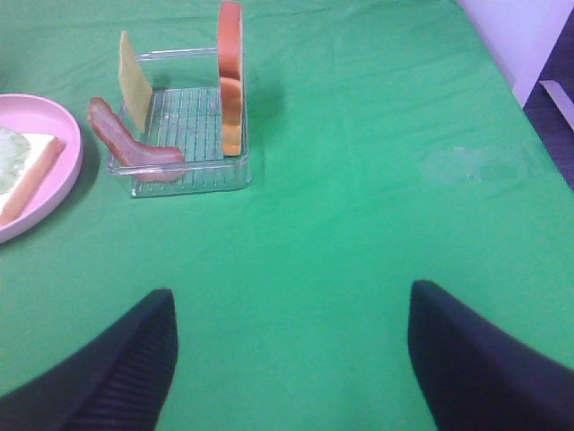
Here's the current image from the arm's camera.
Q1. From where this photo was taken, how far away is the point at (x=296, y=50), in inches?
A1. Somewhere near 24.0 in.

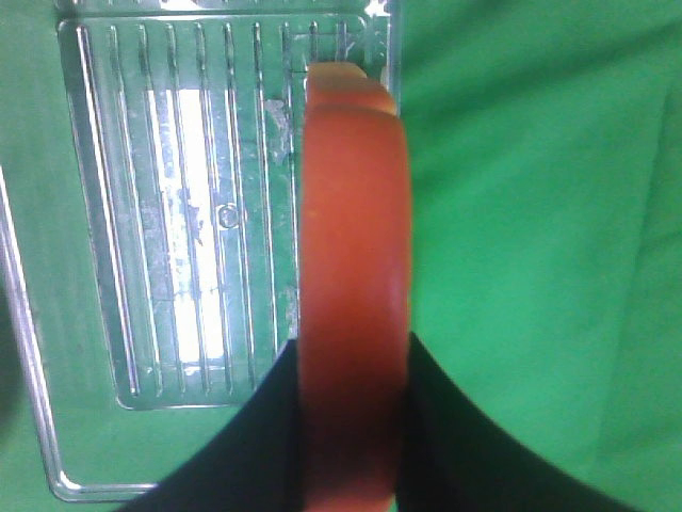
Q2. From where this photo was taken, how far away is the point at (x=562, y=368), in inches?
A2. Somewhere near 10.0 in.

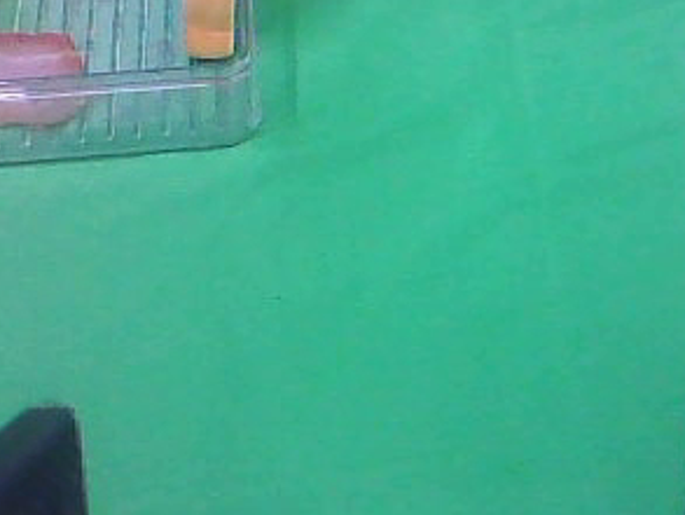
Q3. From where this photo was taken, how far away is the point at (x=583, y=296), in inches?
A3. Somewhere near 16.3 in.

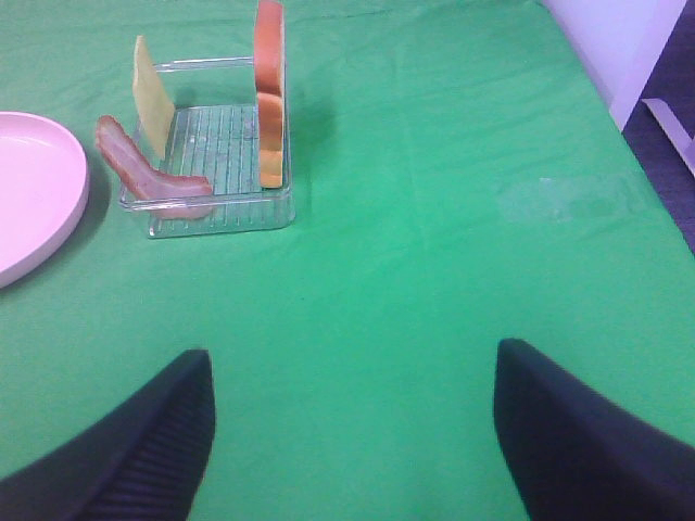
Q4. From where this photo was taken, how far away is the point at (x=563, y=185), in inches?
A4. Somewhere near 19.1 in.

